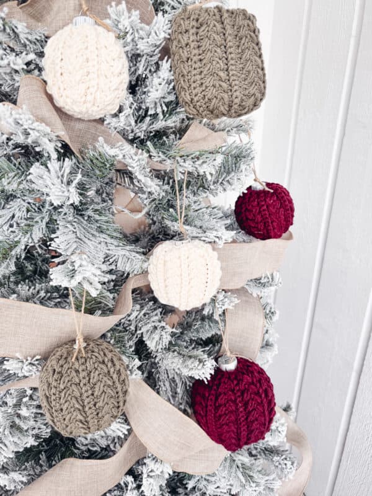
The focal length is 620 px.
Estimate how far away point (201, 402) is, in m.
0.721
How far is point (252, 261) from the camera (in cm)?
72.7
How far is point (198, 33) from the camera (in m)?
0.590
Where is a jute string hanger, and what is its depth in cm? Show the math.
Position in the image: (78, 325)
Opposite edges: (70, 287), (74, 361)
Size in the image = √((74 − 70)² + (361 − 287)²) = 74 px
Actual size ≈ 7.4 cm
Depth = focal length × actual size ÷ size in the image = 620 × 7.4 ÷ 74 = 62.0 cm
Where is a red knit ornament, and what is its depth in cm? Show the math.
Position in the image: (235, 405)
Opposite edges: (212, 439), (261, 368)
Size in the image = √((261 − 212)² + (439 − 368)²) = 86 px
Actual size ≈ 9.7 cm
Depth = focal length × actual size ÷ size in the image = 620 × 9.7 ÷ 86 = 69.9 cm
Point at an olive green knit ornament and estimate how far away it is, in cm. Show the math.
Position in the image: (217, 61)
Opposite edges: (204, 7), (230, 116)
Size in the image = √((230 − 204)² + (116 − 7)²) = 112 px
Actual size ≈ 10.7 cm
Depth = focal length × actual size ÷ size in the image = 620 × 10.7 ÷ 112 = 59.2 cm
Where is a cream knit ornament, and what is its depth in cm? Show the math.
Position in the image: (85, 69)
Opposite edges: (75, 17), (97, 118)
Size in the image = √((97 − 75)² + (118 − 17)²) = 103 px
Actual size ≈ 9.6 cm
Depth = focal length × actual size ÷ size in the image = 620 × 9.6 ÷ 103 = 57.8 cm
